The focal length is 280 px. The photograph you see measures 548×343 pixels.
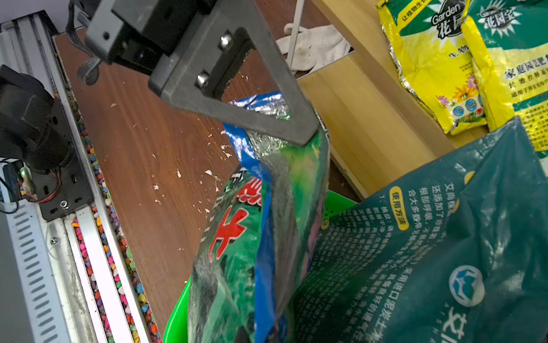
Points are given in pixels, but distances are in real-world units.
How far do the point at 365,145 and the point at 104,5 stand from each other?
0.42 metres

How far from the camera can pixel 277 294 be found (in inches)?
3.51

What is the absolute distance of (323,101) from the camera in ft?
1.61

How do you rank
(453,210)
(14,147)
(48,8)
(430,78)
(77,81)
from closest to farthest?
(453,210) < (430,78) < (14,147) < (77,81) < (48,8)

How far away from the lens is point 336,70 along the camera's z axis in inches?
20.59

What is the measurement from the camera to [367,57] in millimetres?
311

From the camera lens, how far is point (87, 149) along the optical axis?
0.45 m

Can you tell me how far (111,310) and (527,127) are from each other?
0.48m

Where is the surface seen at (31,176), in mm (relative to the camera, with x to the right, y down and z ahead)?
(-372, 6, 395)

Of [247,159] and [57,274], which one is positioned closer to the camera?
[247,159]

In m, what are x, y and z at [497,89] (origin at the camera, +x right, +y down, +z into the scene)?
(0.179, -0.061, 0.241)

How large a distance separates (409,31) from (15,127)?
0.44 meters

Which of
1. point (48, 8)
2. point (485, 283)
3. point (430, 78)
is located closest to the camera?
point (485, 283)

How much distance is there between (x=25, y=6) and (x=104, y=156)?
344 mm

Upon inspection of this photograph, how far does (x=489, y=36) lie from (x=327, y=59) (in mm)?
342

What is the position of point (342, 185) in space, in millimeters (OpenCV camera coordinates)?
(113, 23, 474)

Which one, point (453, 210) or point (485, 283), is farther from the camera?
point (453, 210)

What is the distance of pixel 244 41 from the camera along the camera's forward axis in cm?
14.1

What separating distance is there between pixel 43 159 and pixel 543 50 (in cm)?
56.6

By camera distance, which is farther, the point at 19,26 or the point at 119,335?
the point at 19,26

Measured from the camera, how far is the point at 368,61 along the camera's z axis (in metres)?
0.31

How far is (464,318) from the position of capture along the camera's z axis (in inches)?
4.93

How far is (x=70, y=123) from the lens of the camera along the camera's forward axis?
0.45m
